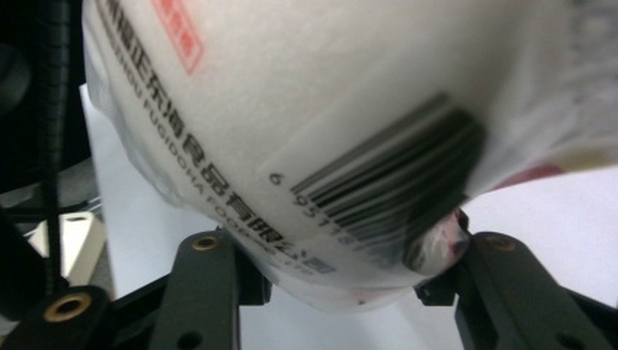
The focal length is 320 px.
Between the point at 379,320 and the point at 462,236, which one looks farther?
the point at 379,320

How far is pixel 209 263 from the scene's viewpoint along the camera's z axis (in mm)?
67

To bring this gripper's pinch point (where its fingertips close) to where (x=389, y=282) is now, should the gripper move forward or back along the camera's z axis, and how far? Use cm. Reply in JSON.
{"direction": "back", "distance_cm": 4.8}

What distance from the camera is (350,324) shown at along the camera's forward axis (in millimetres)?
147

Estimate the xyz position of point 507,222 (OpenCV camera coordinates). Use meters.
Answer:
(0.102, 0.024, 0.161)

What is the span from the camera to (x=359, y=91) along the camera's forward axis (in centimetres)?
3.9

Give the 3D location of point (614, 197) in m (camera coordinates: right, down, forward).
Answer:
(0.154, 0.012, 0.158)

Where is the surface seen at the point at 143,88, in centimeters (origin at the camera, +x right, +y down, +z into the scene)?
(-2.8, -1.5, 5.3)

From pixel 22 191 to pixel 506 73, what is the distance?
1567mm

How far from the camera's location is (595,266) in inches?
5.54

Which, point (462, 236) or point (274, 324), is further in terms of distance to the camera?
point (274, 324)

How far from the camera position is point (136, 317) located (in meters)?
0.065

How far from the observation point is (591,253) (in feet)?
0.474

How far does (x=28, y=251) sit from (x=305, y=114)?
0.362 m

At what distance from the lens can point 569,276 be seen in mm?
140

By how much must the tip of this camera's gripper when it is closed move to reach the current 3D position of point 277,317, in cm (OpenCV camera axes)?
(-2.4, 6.4, 4.3)

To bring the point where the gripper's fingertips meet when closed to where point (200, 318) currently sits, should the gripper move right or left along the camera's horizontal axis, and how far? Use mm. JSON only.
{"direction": "left", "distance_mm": 27}

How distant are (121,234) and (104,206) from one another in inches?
1.36

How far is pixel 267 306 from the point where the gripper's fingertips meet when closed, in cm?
8.2

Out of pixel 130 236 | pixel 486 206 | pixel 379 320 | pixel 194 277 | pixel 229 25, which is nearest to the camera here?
pixel 229 25

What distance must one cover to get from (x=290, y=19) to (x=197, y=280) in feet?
0.163

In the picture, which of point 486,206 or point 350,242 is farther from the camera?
point 486,206

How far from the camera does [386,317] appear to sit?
145 mm

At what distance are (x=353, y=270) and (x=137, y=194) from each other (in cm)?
21.3

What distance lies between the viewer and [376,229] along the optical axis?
5.2 cm

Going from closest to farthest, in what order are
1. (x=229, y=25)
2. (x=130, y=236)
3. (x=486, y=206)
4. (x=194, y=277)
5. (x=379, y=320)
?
(x=229, y=25) < (x=194, y=277) < (x=379, y=320) < (x=486, y=206) < (x=130, y=236)

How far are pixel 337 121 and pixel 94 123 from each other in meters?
0.327
